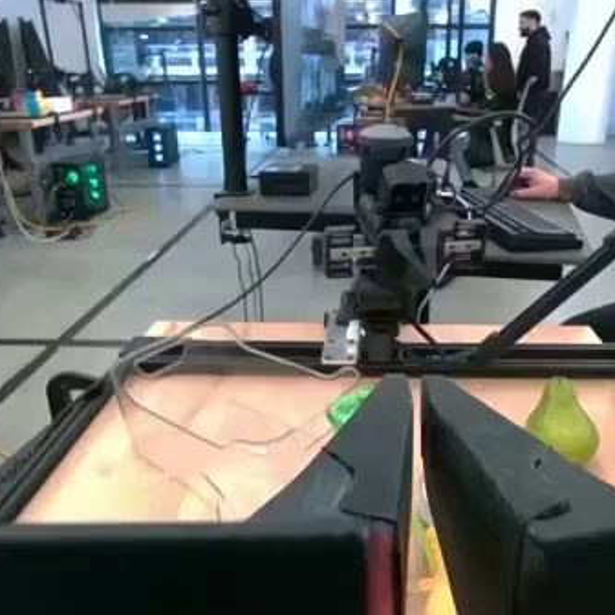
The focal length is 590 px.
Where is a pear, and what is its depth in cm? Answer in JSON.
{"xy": [559, 423], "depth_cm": 63.4}
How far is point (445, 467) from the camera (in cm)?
8.7
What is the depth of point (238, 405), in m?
0.772
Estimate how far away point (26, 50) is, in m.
4.355
